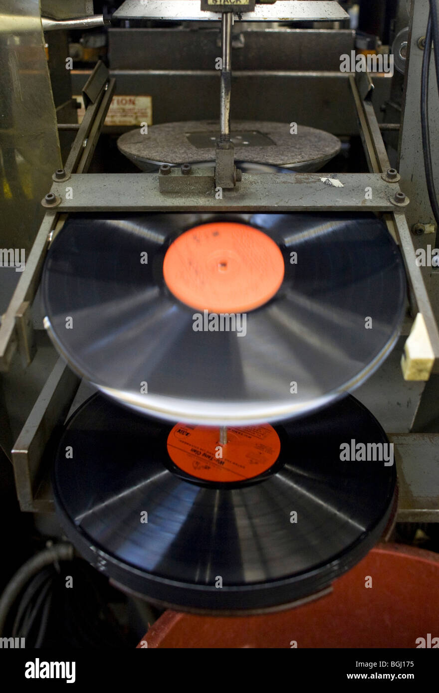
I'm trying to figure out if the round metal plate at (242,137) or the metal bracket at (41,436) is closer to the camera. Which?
the metal bracket
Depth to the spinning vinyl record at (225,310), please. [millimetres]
roughly 762 mm
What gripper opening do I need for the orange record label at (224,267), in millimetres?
roughly 106 mm
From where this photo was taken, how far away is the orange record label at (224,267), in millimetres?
roughly 794 mm
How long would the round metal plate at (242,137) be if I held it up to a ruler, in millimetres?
roughly 251 mm
